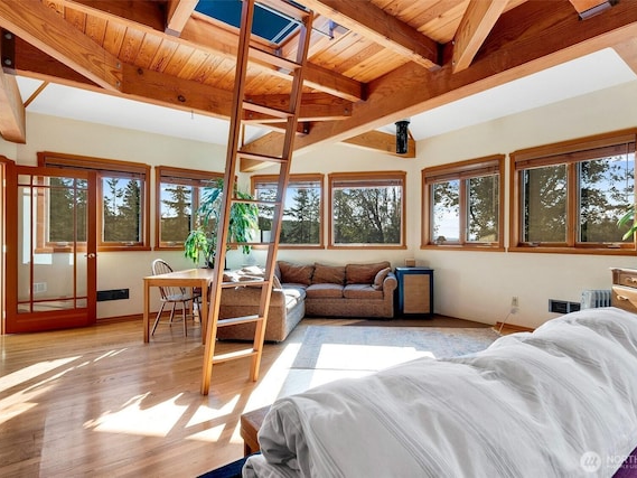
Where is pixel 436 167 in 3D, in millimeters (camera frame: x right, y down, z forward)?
(1804, -1098, 5264)

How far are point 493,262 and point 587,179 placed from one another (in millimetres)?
1411

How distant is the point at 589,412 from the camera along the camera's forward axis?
2.22 feet

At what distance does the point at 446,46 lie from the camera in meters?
2.57

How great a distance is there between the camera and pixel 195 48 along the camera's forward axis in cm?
256

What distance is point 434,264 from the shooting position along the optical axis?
211 inches

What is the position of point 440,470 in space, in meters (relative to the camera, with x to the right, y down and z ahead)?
(0.17, 0.32, 0.47)

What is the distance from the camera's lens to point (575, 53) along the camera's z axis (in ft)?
6.81

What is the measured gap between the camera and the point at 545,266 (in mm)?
4056

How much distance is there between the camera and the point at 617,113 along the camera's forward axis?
11.5ft

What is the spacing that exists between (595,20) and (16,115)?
16.1ft

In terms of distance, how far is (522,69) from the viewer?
2.26 metres

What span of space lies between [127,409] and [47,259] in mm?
3133

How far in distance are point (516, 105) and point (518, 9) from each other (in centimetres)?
228

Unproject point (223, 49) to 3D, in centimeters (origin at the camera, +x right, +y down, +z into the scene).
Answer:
(-67, -134, 247)

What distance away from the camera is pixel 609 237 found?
3.66 meters

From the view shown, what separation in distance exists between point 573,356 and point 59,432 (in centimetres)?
263

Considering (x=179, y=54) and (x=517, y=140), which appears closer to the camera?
(x=179, y=54)

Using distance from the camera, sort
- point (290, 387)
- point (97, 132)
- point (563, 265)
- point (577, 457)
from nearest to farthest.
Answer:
1. point (577, 457)
2. point (290, 387)
3. point (563, 265)
4. point (97, 132)

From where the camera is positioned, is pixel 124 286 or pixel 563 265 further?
pixel 124 286

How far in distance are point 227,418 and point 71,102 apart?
419 centimetres

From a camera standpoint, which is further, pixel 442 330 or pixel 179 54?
pixel 442 330

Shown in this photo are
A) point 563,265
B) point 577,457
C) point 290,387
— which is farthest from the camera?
point 563,265
